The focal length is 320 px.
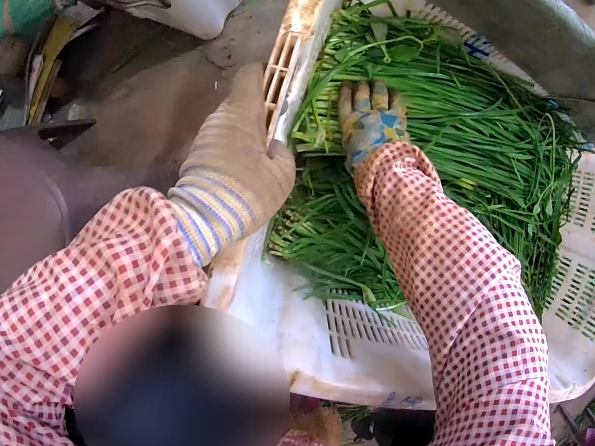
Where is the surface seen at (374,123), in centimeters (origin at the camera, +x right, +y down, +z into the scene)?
(9.4, -11.9, 35.8)

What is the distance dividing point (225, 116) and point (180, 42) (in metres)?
0.476

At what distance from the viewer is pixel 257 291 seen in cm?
38.5

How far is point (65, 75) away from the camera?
1.744 feet

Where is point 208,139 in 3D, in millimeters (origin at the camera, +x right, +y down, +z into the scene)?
(-59, -56, 200)

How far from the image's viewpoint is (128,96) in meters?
0.553

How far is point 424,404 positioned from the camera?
0.285m

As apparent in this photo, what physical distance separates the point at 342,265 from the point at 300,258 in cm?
6.4

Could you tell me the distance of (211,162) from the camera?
0.196m

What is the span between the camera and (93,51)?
0.522m

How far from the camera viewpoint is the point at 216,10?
439 millimetres

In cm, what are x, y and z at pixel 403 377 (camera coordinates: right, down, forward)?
(11.8, 17.2, 30.3)

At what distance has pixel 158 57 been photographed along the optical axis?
0.534 metres

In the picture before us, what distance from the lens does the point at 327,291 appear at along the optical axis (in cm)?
47.7
